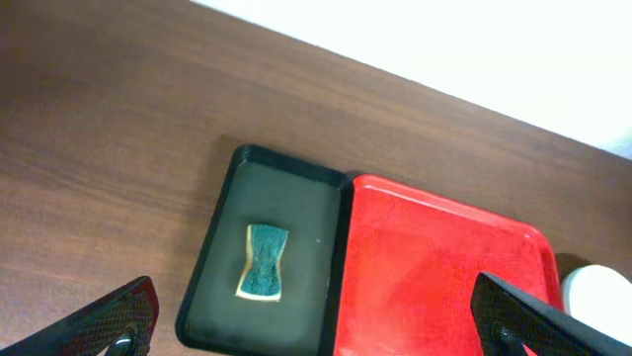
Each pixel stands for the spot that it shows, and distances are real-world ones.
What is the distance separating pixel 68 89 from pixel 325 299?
47.5 cm

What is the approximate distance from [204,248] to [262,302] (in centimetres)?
10.2

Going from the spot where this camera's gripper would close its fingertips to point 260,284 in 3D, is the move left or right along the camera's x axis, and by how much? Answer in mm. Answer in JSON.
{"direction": "left", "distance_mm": 70}

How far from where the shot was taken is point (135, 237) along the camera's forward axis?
0.403 metres

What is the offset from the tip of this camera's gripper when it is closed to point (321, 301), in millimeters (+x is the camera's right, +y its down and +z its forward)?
(6, 133, 343)

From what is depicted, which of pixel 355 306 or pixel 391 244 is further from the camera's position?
pixel 391 244

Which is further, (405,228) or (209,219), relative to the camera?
(405,228)

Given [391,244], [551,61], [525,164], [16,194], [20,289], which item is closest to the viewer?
[20,289]

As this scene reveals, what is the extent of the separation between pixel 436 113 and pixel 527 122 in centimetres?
26.3

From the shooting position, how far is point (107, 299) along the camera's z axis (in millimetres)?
77

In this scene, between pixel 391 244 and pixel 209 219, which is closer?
pixel 209 219

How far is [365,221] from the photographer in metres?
0.517

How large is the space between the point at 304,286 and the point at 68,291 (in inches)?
10.90

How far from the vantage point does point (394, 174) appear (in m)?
0.579

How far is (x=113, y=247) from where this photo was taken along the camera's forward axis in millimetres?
390

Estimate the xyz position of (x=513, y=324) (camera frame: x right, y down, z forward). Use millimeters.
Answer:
(47, 35, 76)

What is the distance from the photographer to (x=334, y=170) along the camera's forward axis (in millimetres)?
492

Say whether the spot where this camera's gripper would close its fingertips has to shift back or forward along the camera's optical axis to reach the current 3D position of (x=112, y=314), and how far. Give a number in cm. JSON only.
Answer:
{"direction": "back", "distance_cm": 2.0}

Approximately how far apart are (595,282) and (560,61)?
0.417m

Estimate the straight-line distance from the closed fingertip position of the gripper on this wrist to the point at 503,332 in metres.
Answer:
0.051

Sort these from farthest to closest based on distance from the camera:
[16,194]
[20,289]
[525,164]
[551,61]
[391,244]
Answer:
[525,164]
[551,61]
[391,244]
[16,194]
[20,289]

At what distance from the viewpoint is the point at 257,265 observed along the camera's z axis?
1.336 feet

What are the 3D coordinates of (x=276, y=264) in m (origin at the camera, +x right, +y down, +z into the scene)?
(-0.055, 0.112, 0.422)

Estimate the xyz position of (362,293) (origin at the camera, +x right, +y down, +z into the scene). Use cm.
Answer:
(6.5, 16.5, 46.4)

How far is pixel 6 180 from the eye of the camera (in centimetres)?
38.6

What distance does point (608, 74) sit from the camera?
624 mm

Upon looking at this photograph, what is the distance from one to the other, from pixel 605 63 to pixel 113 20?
900mm
